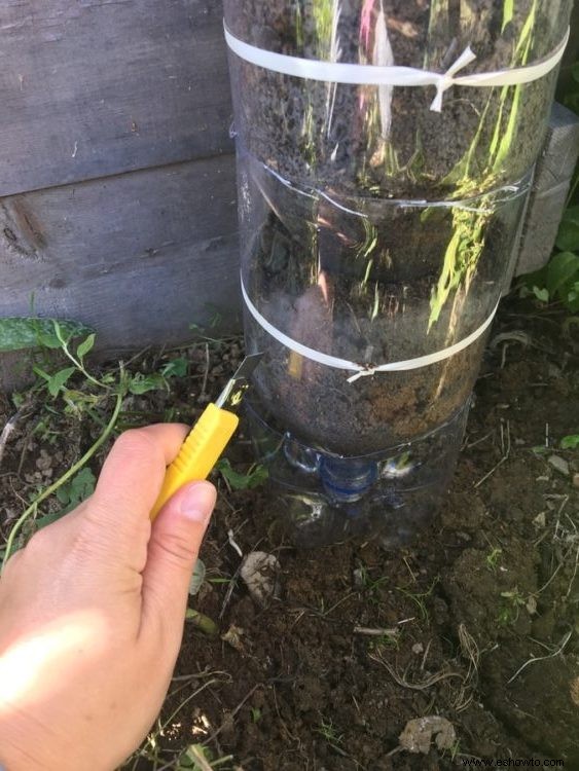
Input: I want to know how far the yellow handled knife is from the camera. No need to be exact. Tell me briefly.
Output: The camera is 42 cm from the yellow handled knife.
